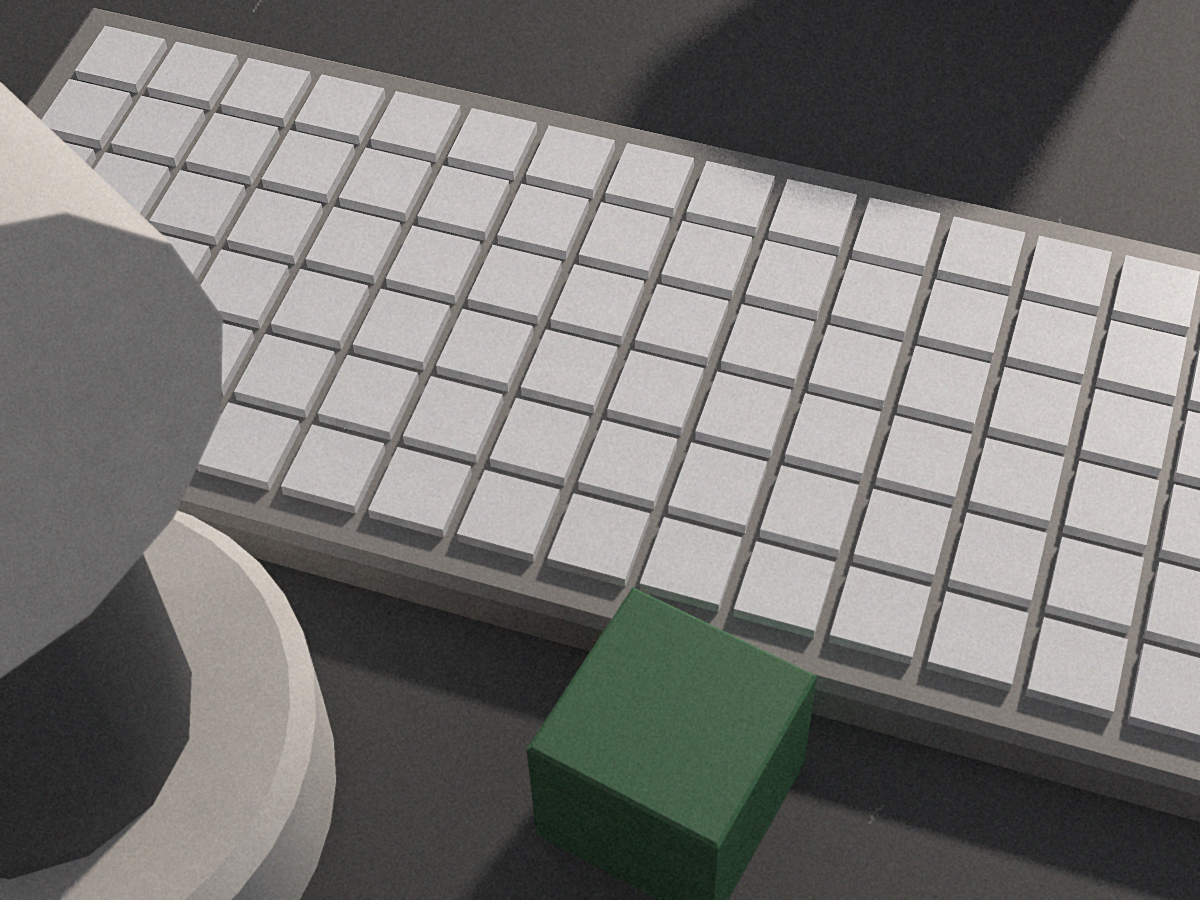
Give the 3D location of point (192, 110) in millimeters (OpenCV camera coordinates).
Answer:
(-95, -79, 449)

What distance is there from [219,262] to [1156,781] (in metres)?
0.22

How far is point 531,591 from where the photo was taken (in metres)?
0.38

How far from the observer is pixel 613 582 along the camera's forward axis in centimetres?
37.6

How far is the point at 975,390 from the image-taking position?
1.307 ft

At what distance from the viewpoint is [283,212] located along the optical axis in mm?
430

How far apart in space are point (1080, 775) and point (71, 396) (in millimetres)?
212

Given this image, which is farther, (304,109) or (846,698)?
(304,109)

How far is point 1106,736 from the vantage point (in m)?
0.36

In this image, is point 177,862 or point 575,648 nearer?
point 177,862

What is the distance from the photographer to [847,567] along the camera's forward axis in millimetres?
378

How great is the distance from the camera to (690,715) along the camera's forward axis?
334 millimetres

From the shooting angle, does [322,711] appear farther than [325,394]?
No

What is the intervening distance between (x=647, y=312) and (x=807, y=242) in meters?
0.04

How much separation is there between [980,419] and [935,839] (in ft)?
0.29

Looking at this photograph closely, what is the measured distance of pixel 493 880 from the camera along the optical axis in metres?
0.36

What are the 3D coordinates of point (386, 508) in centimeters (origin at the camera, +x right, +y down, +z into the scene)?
(-4.3, 1.2, 38.4)
